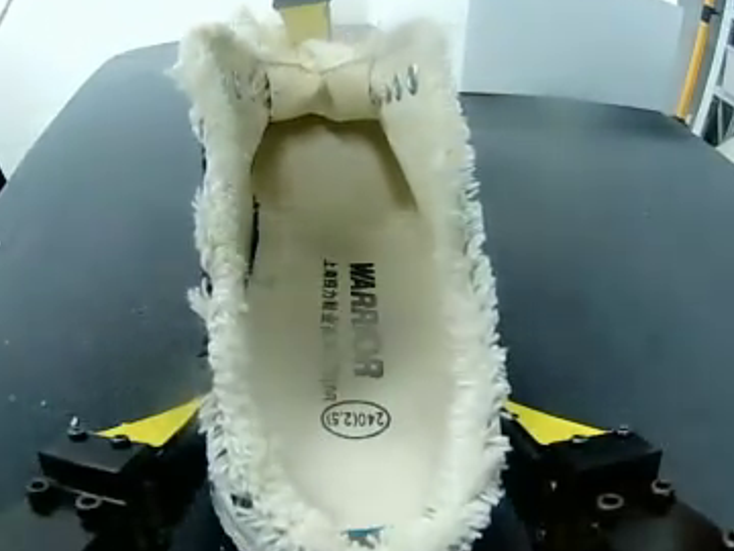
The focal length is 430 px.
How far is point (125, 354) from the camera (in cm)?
14.2
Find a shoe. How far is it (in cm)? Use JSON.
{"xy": [353, 498], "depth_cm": 8.4}
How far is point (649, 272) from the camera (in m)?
0.184
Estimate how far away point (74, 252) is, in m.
0.184
